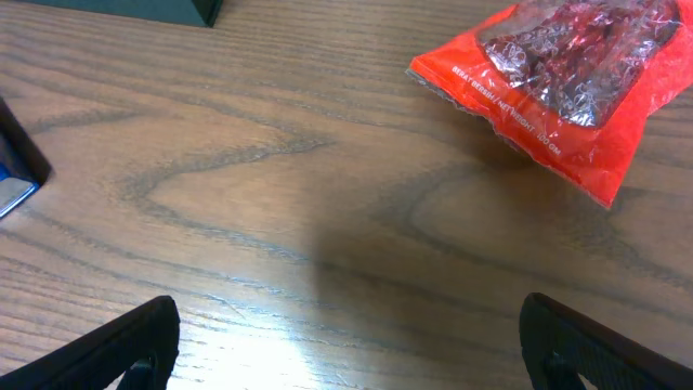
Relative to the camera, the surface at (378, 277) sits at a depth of 16.9 centimetres.
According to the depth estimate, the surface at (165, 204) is 18.5 centimetres from the camera.
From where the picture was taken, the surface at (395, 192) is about 17.9 centimetres away.
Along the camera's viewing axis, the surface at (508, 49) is 16.6 centimetres out.
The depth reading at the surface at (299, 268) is 17.2 centimetres.
